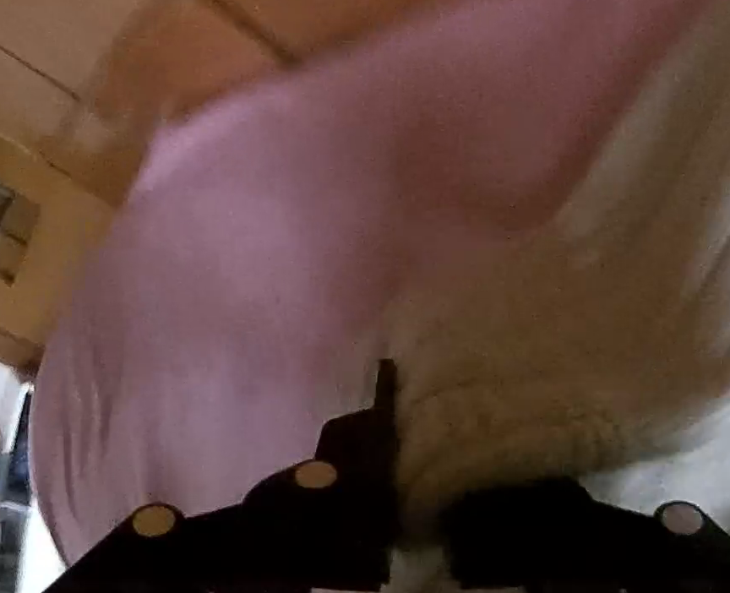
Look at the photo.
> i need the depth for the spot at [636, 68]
Around 19.3 cm
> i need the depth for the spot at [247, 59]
Around 49.9 cm
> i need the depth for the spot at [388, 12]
Around 40.7 cm
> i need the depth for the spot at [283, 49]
Around 47.6 cm
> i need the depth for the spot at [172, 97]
Around 58.2 cm
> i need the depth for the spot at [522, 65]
Around 24.2 cm
